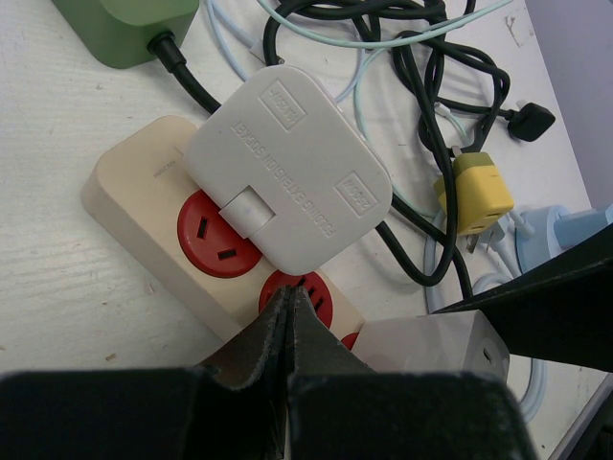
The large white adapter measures 2.1 in across.
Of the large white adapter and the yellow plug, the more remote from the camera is the yellow plug.
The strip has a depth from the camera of 5.0 in.
